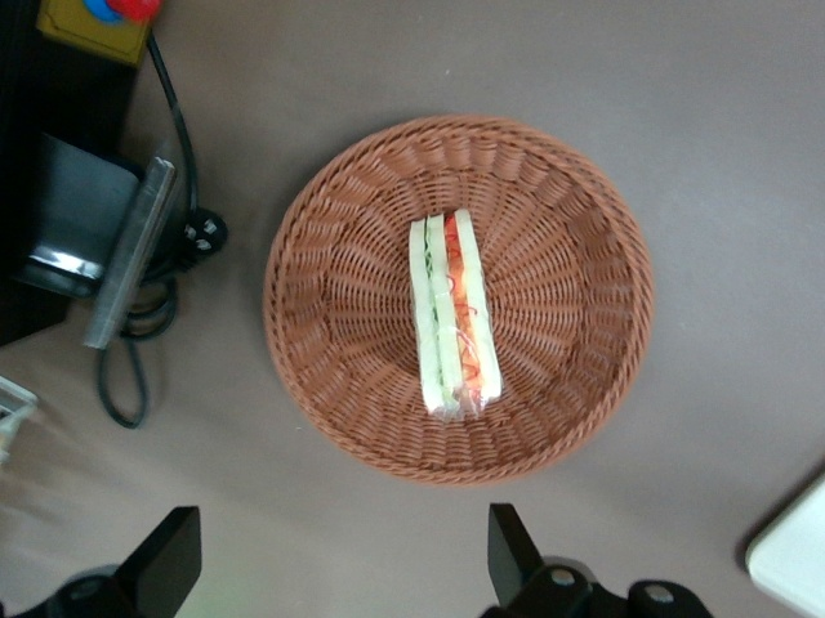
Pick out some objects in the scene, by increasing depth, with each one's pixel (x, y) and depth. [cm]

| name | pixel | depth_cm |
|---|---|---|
| wrapped sandwich | [460, 375] | 31.4 |
| brown wicker basket | [567, 264] | 39.9 |

